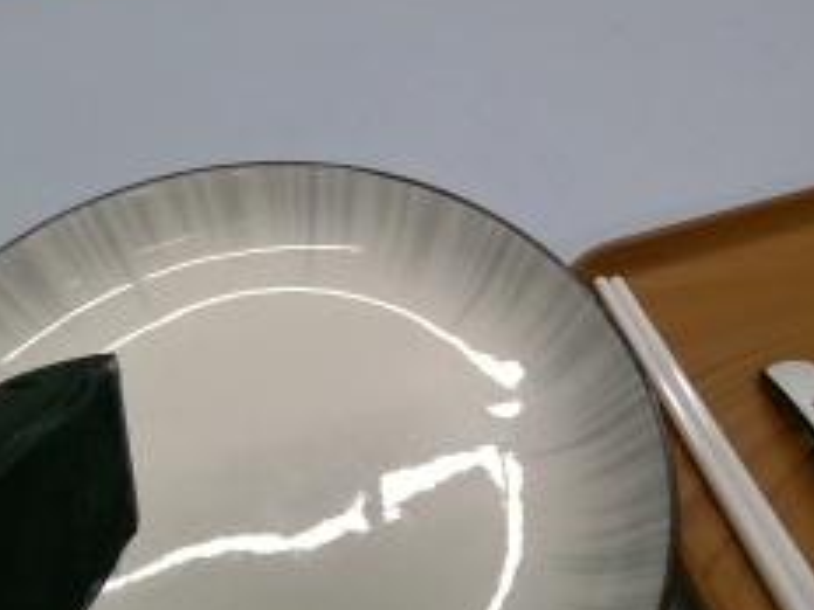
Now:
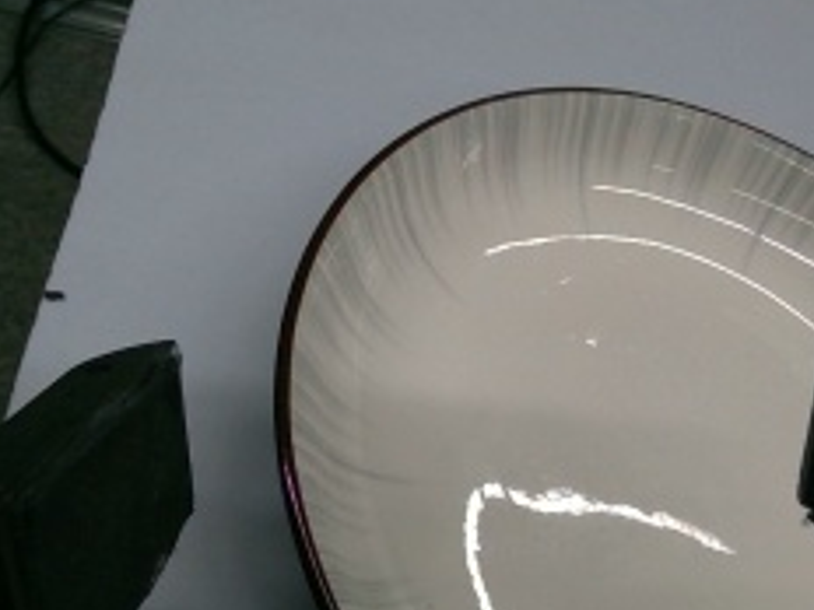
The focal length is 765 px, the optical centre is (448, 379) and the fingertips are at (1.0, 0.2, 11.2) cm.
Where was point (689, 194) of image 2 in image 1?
[235, 239]
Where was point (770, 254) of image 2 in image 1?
[327, 259]
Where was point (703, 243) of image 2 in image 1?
[265, 277]
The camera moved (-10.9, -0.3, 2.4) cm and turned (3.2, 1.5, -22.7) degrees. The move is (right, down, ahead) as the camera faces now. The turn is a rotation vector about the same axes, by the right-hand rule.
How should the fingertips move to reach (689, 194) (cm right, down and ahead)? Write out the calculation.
Match in image 1: (235, 239)
Lens distortion: small
Without the rotation = (235, 239) rotated by (-3.2, -1.5, 22.7) degrees = (278, 206)
Shift in x = 278 − 689 = -411 px
Pixels from centre = 278 − 448 = -170 px
Depth = (focal length × move right − pixels from centre × move ahead) ÷ shift = (765 × (-10.9) − (-170) × 2.4) ÷ (-411) = (-8338.5 − (-408)) ÷ (-411) = -7930.5 ÷ (-411) = 19.3 cm
Right of the camera = (x − centre x) × depth ÷ focal length = (689 − 448) × 19.3 ÷ 765 = 6.1 cm
Down from the camera = (y − centre y) × depth ÷ focal length = (194 − 379) × 19.3 ÷ 765 = -4.7 cm
From the fingertips = (right, down, depth) − fingertips = (6.1, -4.7, 19.3) − (1.0, 0.2, 11.2) = (5.1, -4.9, 8.1) cm
Between the fingers? no
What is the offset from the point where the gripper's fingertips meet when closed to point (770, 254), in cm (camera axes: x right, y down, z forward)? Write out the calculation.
Match in image 1: (327, 259)
Lens distortion: small
Without the rotation = (327, 259) rotated by (-3.2, -1.5, 22.7) degrees = (355, 260)
Shift in x = 355 − 770 = -415 px
Pixels from centre = 355 − 448 = -93 px
Depth = (focal length × move right − pixels from centre × move ahead) ÷ shift = (765 × (-10.9) − (-93) × 2.4) ÷ (-415) = (-8338.5 − (-223.2)) ÷ (-415) = -8115.3 ÷ (-415) = 19.6 cm
Right of the camera = (x − centre x) × depth ÷ focal length = (770 − 448) × 19.6 ÷ 765 = 8.2 cm
Down from the camera = (y − centre y) × depth ÷ focal length = (254 − 379) × 19.6 ÷ 765 = -3.2 cm
From the fingertips = (right, down, depth) − fingertips = (8.2, -3.2, 19.6) − (1.0, 0.2, 11.2) = (7.2, -3.4, 8.4) cm
Between the fingers? no
